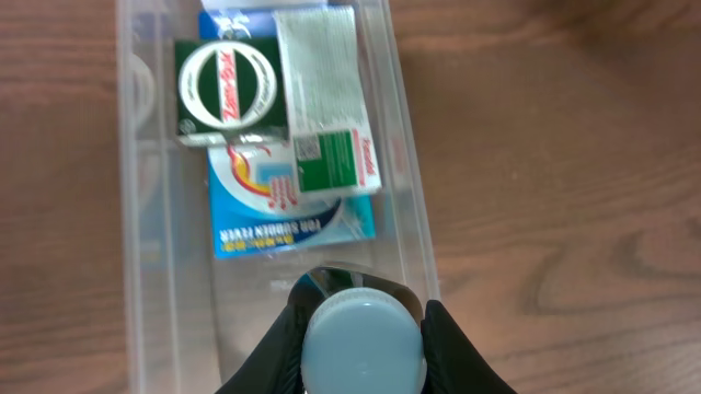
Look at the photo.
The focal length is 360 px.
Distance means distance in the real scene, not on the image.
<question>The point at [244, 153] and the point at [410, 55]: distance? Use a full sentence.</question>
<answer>The vector from the point at [244, 153] to the point at [410, 55] has a length of 16.4 cm.</answer>
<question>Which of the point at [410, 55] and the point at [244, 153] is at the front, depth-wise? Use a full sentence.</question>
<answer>Of the point at [410, 55] and the point at [244, 153], the camera is closer to the point at [244, 153].</answer>
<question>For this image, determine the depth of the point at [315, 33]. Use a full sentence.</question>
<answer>The range from the camera to the point at [315, 33] is 22.2 cm.</answer>
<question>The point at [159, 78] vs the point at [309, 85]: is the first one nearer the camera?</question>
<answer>No.</answer>
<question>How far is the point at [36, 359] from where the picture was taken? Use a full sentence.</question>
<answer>The z-distance from the camera to the point at [36, 359] is 22.0 cm.</answer>
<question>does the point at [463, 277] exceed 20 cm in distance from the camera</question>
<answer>Yes.</answer>
